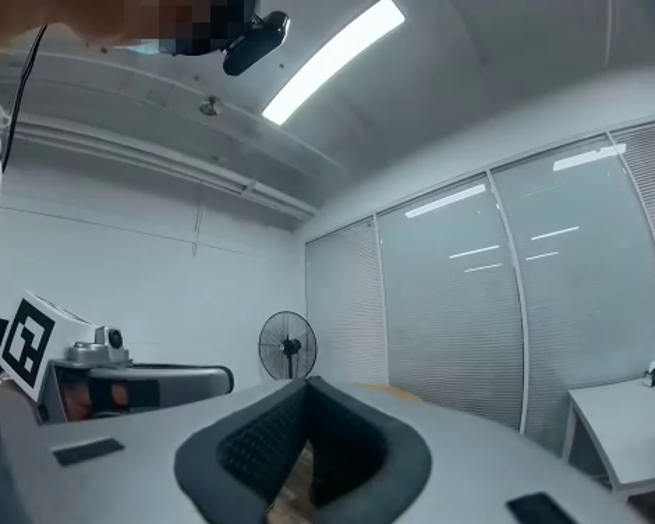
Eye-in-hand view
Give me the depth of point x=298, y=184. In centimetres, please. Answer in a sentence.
From where the picture was taken, point x=298, y=184 is about 299.1 centimetres away.
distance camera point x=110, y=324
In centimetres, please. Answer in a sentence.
The range from the camera to point x=110, y=324 is 123.7 centimetres.
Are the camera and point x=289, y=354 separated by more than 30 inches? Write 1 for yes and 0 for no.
1
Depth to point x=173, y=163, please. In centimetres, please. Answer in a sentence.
The distance from the camera to point x=173, y=163 is 153.4 centimetres.
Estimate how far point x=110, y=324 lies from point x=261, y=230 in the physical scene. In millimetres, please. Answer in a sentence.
Taking depth into account, point x=261, y=230 and point x=110, y=324 are 1927 millimetres apart.
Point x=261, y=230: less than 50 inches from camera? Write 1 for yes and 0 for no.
0
